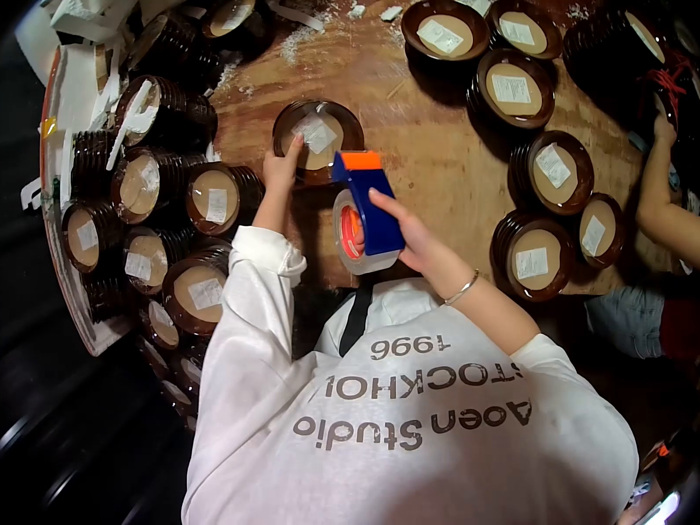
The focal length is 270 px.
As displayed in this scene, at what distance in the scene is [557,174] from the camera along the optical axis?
0.351 metres

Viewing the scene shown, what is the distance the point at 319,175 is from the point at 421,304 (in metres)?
0.275

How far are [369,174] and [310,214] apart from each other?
0.258 metres

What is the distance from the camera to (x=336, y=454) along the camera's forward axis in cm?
16.5

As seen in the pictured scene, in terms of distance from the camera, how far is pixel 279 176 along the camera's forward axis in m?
0.368

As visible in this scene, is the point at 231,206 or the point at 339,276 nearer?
the point at 231,206

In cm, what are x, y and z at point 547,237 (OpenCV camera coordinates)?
(35.8, -4.6, 39.1)

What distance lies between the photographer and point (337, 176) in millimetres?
353

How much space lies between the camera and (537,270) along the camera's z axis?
41.2 centimetres

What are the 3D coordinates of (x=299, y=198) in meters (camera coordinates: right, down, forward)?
(-0.108, -0.138, 0.559)

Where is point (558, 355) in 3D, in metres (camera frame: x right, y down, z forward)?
(0.253, 0.112, 0.238)

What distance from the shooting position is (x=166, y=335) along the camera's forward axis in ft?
1.735

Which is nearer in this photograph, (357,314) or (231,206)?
(357,314)

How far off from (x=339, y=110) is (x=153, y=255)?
0.463 meters

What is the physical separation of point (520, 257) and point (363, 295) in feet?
1.001

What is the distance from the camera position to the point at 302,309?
0.595 metres

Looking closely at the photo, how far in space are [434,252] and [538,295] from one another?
0.734 feet

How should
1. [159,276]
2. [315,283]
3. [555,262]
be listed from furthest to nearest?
[315,283], [159,276], [555,262]

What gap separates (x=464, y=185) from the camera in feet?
1.580

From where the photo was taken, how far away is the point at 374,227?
321mm

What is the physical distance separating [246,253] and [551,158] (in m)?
0.511

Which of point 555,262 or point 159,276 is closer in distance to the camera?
point 555,262

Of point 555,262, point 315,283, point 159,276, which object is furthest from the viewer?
point 315,283
